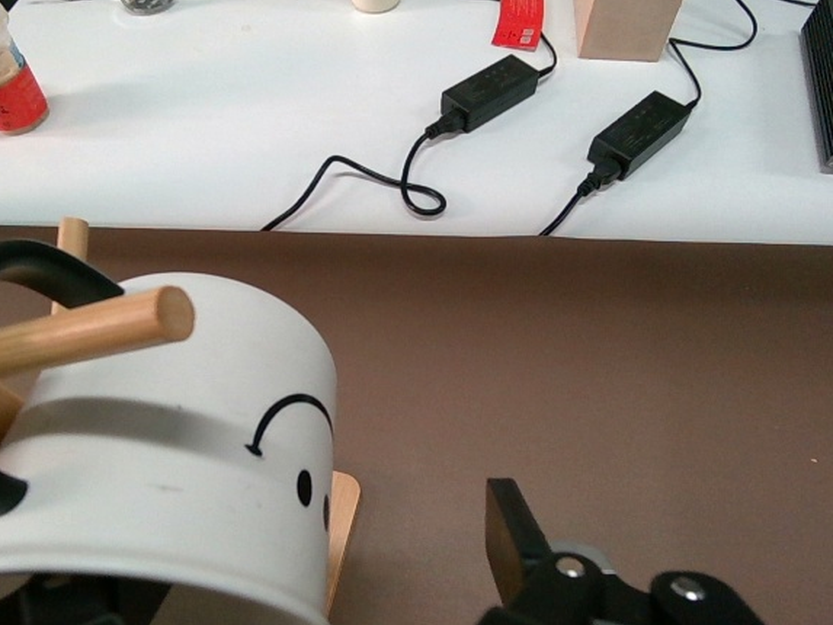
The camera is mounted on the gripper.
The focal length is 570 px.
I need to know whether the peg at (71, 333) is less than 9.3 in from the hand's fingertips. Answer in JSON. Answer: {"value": true}
